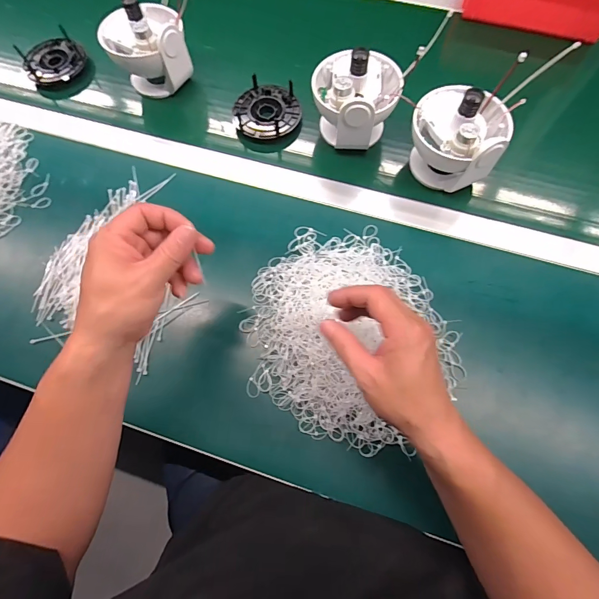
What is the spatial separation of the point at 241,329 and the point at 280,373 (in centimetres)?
7.4

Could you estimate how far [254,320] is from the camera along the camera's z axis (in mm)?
439

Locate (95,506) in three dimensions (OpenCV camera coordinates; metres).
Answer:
(-0.188, 0.191, 0.332)

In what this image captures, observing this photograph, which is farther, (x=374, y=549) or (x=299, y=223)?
(x=299, y=223)

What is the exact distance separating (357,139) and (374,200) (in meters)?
0.12

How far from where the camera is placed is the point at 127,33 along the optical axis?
524 mm

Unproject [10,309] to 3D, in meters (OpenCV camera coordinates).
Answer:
(-0.371, 0.012, 0.462)

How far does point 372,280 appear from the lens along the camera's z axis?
42.8cm

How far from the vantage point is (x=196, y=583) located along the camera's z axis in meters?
0.24

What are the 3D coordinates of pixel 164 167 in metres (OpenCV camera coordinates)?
(-0.196, -0.191, 0.522)

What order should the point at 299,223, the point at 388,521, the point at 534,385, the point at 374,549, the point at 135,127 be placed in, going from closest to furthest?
the point at 374,549
the point at 388,521
the point at 534,385
the point at 299,223
the point at 135,127

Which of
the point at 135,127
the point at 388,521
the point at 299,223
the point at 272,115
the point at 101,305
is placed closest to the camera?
the point at 101,305

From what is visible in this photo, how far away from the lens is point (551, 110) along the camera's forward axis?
72.5 centimetres

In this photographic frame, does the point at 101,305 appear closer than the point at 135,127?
Yes

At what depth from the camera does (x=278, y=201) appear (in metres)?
0.50

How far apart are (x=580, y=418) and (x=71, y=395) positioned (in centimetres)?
50.3

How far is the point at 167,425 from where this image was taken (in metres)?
0.42

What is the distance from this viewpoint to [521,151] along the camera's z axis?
804 millimetres

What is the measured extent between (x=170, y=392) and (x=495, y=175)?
2.941 feet

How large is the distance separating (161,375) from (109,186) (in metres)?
0.28

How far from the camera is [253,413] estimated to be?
423 millimetres

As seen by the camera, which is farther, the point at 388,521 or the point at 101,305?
the point at 388,521

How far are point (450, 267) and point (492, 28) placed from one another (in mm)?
455
